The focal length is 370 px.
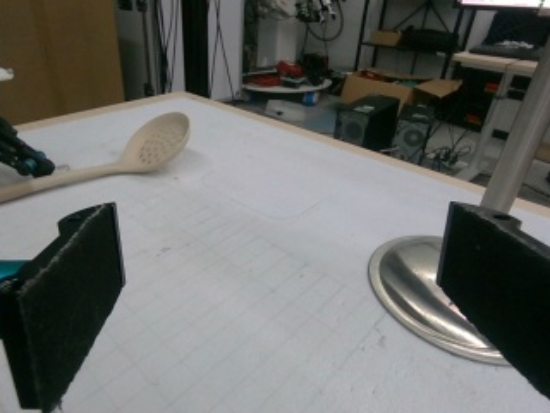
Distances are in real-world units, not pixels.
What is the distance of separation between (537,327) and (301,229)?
316 millimetres

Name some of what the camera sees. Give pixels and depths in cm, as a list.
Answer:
- spoon (153, 145): 49.6 cm

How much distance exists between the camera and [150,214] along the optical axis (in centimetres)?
39.3

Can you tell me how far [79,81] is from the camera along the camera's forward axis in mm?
1946

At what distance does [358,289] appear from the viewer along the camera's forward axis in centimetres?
31.9

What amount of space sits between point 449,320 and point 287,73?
3.15m

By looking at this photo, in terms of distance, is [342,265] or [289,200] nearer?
[342,265]

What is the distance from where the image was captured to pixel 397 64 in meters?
3.33

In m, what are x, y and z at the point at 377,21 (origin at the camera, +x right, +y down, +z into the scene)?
(0.889, -1.621, 3.350)

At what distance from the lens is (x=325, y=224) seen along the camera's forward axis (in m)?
0.40

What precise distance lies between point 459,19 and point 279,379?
10.089 feet

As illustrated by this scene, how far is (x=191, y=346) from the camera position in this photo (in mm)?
256

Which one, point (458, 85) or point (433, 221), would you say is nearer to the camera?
point (433, 221)

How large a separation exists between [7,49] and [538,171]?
279.8 cm

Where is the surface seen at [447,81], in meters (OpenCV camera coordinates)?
(1.176, -0.855, 2.663)

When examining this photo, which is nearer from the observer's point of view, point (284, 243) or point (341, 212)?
point (284, 243)

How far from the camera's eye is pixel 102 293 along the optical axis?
2.96 inches

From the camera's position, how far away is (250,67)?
3.23m
